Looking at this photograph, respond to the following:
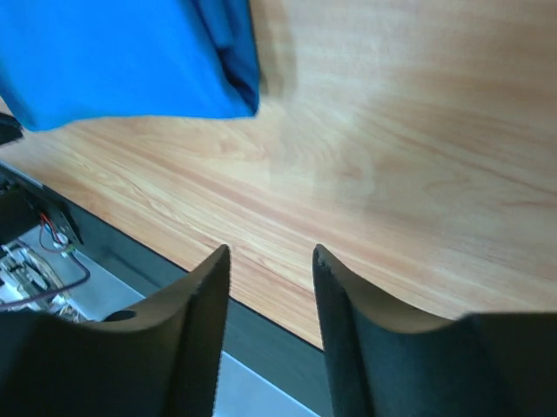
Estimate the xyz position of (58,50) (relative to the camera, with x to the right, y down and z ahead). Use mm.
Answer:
(-108, -78, 166)

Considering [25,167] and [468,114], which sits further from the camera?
[25,167]

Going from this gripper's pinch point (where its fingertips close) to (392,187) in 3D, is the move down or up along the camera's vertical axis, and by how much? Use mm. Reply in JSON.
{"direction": "up", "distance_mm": 29}

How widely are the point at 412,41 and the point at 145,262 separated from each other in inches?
13.58

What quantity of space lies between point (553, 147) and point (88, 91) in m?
0.20

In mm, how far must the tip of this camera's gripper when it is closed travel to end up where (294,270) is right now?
76

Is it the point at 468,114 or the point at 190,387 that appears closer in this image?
the point at 190,387

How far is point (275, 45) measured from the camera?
0.442ft

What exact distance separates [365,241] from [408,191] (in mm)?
40

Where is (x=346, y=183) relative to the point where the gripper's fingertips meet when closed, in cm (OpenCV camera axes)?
(3.4, -3.1, 0.6)

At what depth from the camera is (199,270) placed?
113 millimetres

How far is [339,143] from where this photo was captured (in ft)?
0.47

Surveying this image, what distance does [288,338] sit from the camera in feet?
0.93

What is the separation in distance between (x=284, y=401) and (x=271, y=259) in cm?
23.6

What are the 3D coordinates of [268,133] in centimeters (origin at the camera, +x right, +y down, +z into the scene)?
(-0.3, -3.6, 16.4)

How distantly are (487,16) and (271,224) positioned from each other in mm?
144

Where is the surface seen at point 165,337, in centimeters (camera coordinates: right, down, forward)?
(-2.1, 2.5, 6.4)

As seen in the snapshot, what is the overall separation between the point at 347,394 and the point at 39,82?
23.0cm

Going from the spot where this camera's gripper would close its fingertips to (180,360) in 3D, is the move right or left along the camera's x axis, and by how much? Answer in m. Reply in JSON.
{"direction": "left", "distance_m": 0.020}

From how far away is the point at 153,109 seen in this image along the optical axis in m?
0.16

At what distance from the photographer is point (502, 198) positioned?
119mm

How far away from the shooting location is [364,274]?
0.18 meters

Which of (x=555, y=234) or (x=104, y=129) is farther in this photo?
(x=104, y=129)

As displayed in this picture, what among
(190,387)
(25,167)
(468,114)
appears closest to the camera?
(190,387)

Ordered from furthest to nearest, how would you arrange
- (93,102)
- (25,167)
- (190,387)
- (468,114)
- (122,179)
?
(25,167) → (122,179) → (93,102) → (468,114) → (190,387)

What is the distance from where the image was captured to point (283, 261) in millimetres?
222

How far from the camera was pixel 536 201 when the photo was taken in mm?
113
